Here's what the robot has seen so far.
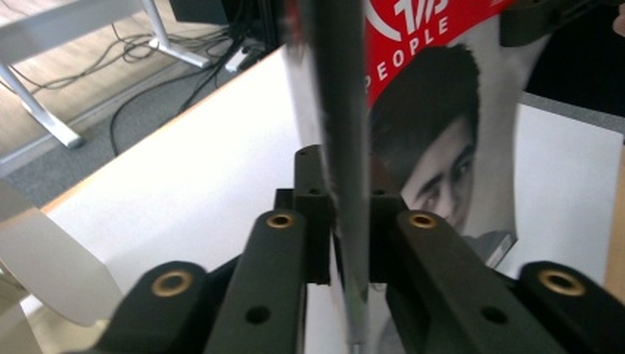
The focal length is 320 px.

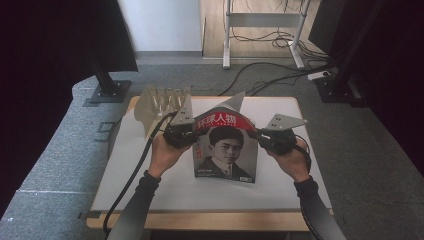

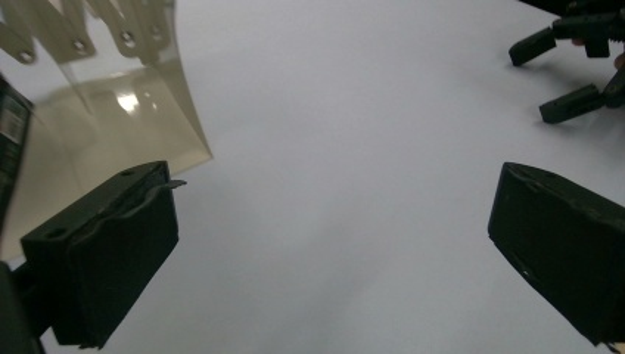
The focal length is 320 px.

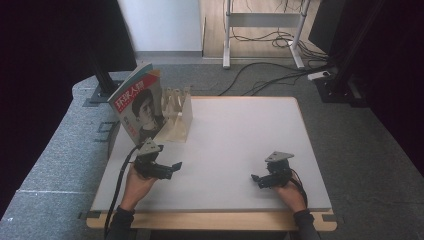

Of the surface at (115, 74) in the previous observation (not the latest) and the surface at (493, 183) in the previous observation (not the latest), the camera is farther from the surface at (115, 74) in the previous observation (not the latest).
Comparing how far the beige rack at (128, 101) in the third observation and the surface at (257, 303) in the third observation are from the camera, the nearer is the surface at (257, 303) in the third observation.
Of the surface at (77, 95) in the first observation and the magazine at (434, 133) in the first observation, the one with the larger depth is the surface at (77, 95) in the first observation.
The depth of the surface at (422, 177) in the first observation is 162 mm.
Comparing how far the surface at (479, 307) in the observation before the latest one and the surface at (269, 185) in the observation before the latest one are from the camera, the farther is the surface at (269, 185) in the observation before the latest one.
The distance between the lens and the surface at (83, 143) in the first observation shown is 1429 mm.
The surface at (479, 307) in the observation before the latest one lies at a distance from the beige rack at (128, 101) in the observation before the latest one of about 300 mm.
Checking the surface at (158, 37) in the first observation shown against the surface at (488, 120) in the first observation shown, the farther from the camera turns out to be the surface at (158, 37) in the first observation shown.
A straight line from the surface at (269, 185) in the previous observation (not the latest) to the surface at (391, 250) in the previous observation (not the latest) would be 93 mm long.
